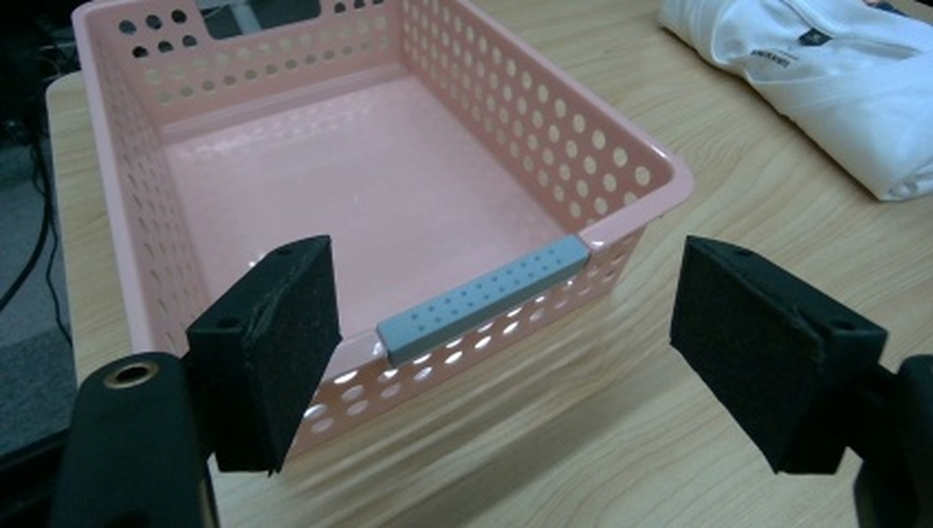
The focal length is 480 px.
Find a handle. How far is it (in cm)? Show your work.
Location: (480, 298)
Endpoints: (475, 277), (494, 315)
Apparent span = sqrt((494 - 475)**2 + (315 - 277)**2) = 42 px
True span ~ 1.4 cm
Depth = focal length * true span / apparent span = 480 * 1.4 / 42 = 16.0 cm
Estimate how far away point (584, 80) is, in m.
0.394
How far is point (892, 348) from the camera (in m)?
0.243
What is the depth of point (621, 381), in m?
0.228
